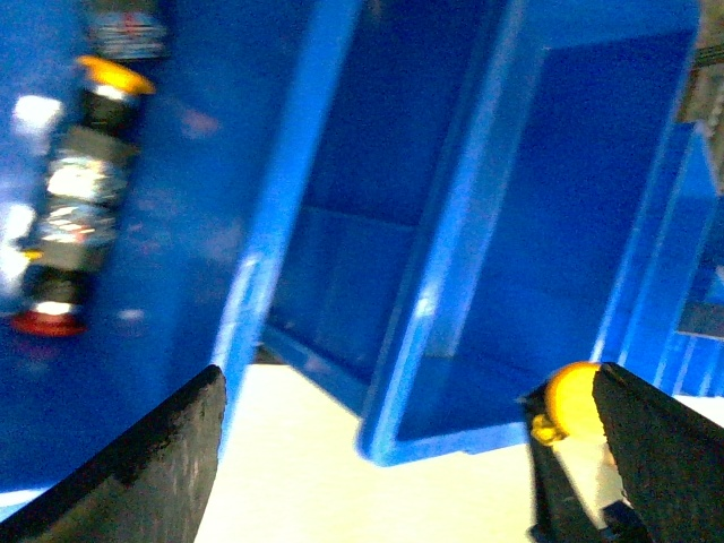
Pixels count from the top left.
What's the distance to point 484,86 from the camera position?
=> Approx. 246mm
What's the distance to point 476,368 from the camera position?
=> Approx. 547mm
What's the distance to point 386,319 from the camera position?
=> Approx. 274mm
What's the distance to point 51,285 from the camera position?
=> Approx. 254mm
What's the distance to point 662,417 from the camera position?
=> Approx. 81mm
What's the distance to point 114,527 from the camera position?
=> Approx. 63mm
